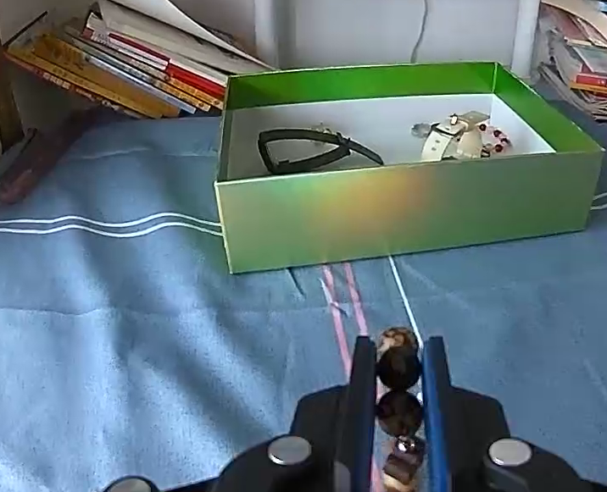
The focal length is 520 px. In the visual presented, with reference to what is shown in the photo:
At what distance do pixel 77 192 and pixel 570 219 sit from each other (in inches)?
17.04

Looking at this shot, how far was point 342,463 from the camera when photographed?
0.078m

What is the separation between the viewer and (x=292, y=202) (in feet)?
1.076

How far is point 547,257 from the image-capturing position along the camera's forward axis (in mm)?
353

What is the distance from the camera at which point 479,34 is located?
0.678 metres

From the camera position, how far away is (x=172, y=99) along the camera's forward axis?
56.0 centimetres

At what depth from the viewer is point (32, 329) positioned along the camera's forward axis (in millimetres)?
327

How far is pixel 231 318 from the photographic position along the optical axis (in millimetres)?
327

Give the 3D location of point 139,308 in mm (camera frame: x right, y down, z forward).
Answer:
(-111, 42, 338)

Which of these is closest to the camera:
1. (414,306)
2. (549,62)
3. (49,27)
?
(414,306)

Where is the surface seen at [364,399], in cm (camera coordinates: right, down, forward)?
(1.1, 2.8, 9.3)

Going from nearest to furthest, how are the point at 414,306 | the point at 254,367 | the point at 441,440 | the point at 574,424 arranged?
the point at 441,440
the point at 574,424
the point at 254,367
the point at 414,306

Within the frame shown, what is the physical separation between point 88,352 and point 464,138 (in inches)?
12.71

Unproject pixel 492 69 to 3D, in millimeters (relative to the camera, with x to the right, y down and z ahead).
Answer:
(191, -183, 492)

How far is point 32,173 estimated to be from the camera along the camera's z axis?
19.74 inches

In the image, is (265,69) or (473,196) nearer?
(473,196)

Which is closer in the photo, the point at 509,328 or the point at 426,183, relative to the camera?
the point at 509,328

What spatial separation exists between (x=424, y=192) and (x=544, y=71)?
45.0 centimetres

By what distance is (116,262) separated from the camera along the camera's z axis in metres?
0.379

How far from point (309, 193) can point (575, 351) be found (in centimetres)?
19.2

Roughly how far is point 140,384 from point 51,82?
410mm

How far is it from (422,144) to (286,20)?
301mm

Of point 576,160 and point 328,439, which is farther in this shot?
point 576,160
